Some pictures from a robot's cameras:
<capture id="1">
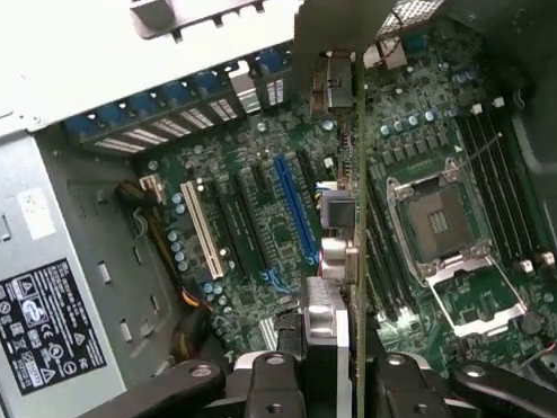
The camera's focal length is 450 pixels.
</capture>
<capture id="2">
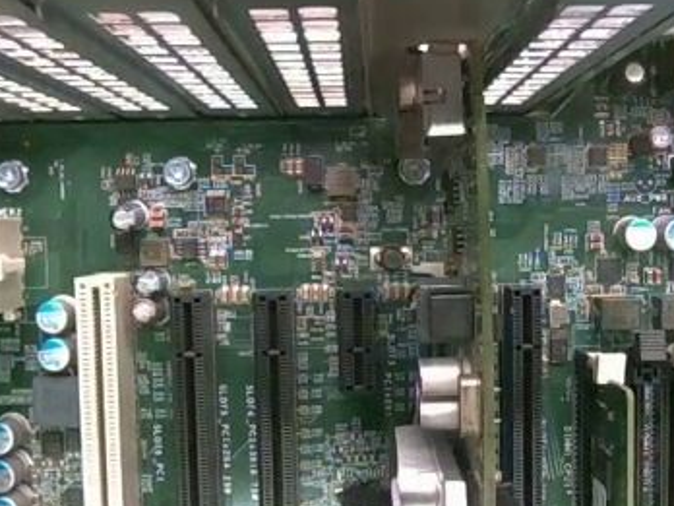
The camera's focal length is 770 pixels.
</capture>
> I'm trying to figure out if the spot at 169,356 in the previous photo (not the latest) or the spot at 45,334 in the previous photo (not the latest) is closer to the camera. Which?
The spot at 45,334 in the previous photo (not the latest)
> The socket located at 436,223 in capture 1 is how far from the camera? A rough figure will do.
39 cm
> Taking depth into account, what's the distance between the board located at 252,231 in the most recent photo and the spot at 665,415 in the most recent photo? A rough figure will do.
11 cm
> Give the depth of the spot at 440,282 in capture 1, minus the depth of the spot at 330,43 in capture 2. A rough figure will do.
26 cm
